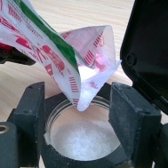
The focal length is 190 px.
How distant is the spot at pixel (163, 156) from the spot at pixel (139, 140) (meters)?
0.009 m

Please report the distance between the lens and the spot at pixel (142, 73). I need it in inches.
6.0 in

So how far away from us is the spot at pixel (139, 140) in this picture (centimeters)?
7.6 cm

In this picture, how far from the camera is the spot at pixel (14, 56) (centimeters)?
22.4 cm

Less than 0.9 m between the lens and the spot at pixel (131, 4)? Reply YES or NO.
YES

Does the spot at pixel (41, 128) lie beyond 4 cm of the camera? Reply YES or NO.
YES

